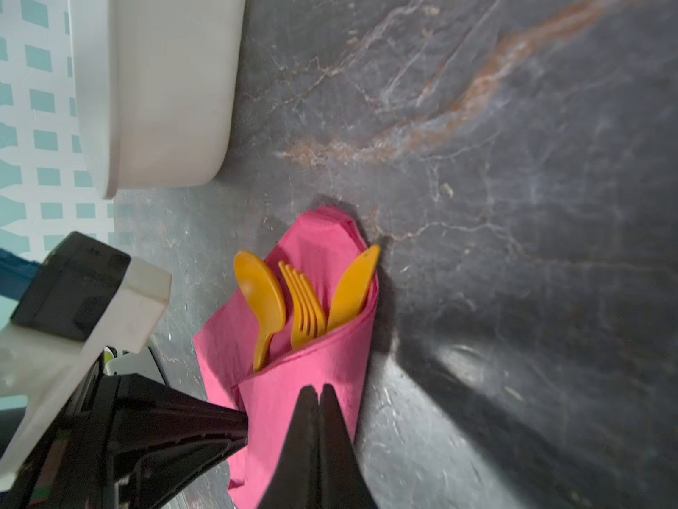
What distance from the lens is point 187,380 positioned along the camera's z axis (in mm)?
278

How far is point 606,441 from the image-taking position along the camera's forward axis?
0.236ft

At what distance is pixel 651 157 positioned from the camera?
0.062 metres

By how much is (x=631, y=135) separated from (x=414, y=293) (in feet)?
0.205

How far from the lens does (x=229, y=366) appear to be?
19.8cm

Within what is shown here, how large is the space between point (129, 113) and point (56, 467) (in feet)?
0.467

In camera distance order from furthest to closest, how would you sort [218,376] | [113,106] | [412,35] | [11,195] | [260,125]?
[11,195]
[218,376]
[260,125]
[113,106]
[412,35]

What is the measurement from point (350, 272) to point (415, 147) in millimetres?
47

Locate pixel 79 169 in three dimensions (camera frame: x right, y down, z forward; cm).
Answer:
(-49.7, -15.3, 50.2)

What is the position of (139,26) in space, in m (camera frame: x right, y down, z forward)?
(-0.083, -0.089, 0.109)

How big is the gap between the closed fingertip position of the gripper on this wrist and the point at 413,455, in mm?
42

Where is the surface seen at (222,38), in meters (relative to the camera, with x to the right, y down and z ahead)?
(-0.059, -0.102, 0.135)

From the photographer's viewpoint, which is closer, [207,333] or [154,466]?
[154,466]

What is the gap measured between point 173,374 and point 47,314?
0.244 meters

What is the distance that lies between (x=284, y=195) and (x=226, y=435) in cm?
14.0

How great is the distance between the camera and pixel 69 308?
0.103 meters

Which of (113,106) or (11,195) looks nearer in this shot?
(113,106)

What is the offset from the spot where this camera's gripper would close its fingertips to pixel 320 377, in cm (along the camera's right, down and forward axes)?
(0.0, 0.0, 2.3)

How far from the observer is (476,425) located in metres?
0.091

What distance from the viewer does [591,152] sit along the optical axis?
6.7 cm

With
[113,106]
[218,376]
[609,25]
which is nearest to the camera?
[609,25]

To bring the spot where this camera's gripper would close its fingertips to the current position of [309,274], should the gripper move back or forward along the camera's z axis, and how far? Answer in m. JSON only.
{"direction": "forward", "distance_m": 0.034}

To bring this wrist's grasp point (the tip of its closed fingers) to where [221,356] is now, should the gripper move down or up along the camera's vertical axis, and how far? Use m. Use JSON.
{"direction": "down", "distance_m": 0.022}

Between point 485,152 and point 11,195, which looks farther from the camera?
point 11,195

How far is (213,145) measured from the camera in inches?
6.06

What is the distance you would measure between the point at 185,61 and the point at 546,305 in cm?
16.6

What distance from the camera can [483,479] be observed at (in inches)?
3.61
